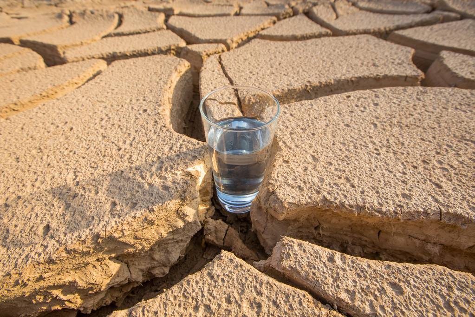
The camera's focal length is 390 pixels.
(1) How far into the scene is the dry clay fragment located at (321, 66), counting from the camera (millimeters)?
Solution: 621 mm
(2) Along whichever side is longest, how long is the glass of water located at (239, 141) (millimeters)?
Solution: 144 mm
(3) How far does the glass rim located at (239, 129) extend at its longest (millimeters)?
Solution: 83 mm
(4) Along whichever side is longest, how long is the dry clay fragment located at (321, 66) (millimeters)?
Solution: 303 mm
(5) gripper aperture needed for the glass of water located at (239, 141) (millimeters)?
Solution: 75 mm
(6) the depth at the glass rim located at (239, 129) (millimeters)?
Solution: 390 mm
